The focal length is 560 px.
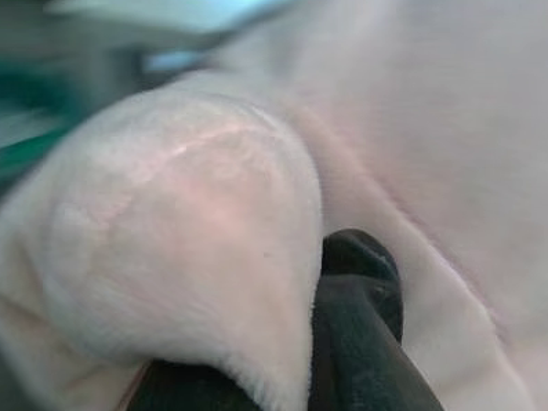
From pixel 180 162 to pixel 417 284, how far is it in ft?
0.17

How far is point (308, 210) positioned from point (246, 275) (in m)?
0.02

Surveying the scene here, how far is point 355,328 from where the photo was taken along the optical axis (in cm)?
6.5

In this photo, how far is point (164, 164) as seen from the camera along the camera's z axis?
63 millimetres

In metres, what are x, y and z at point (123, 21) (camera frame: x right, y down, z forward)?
(-0.244, -0.297, 0.902)

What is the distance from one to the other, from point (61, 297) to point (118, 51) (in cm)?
90.6

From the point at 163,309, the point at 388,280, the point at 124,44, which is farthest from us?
the point at 124,44

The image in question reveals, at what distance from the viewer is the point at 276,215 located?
0.07 meters

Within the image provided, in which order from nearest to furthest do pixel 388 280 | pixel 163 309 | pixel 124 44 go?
pixel 163 309 → pixel 388 280 → pixel 124 44

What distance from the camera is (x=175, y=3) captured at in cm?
94.0

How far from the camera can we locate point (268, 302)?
6.2 cm

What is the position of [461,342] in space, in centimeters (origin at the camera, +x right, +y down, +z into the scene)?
(3.0, 2.2, 9.1)

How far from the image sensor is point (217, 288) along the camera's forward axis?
0.06 meters

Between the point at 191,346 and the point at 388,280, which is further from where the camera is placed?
the point at 388,280

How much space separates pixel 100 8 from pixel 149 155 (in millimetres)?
949

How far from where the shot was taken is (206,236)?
0.06 metres

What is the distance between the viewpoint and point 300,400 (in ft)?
0.20

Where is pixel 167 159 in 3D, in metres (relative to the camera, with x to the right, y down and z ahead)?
(-0.012, -0.005, 0.063)

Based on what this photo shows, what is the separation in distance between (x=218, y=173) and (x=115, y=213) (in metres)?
0.01

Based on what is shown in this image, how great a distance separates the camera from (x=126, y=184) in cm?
6.1

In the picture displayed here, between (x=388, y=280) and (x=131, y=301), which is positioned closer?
(x=131, y=301)

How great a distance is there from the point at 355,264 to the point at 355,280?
1.3cm
